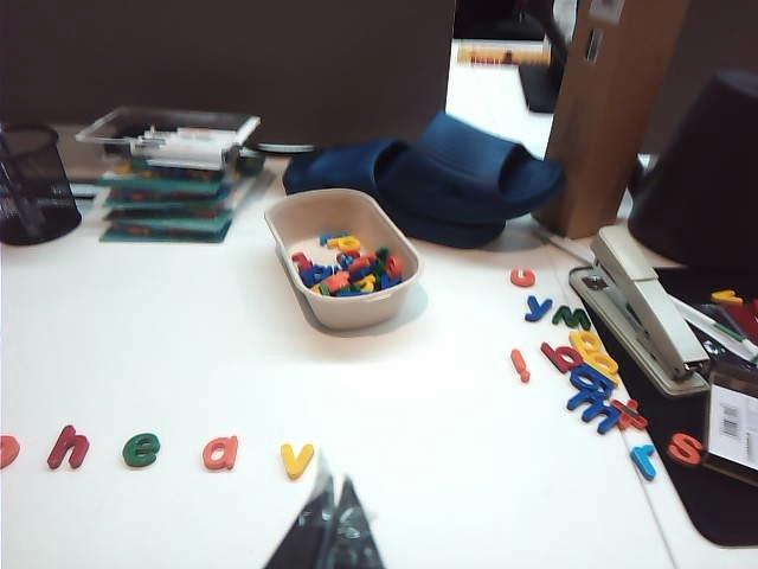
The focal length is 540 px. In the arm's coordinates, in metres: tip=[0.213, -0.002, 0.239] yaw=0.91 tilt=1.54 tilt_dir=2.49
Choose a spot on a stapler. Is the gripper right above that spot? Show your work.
Stapler: pixel (644, 308)
Going straight down, the gripper lands: below the image
Error right in the image ≈ 0.209 m
Error up in the image ≈ 0.294 m
Image right, in the arm's axes = (cos(yaw), sin(yaw)) = (cos(0.91), sin(0.91)) = (0.614, 0.790)
Image up, in the arm's axes = (-sin(yaw), cos(yaw)) = (-0.790, 0.614)
Move = error right × image right + error up × image up = 0.209 × (0.614, 0.790) + 0.294 × (-0.790, 0.614) = (-0.104, 0.346) m
Target = tip + move = (0.213, -0.002) + (-0.104, 0.346) = (0.109, 0.344) m
Distance to move = √((-0.104)² + 0.346²) = 0.361 m
Lined up (within 0.02 m)? 0.361 ≥ 0.02, so no
